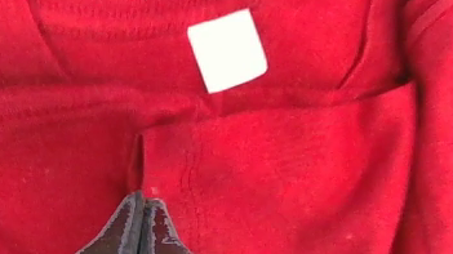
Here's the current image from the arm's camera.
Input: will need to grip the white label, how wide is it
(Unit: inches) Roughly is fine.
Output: 1 inch
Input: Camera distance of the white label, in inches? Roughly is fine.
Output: 8 inches
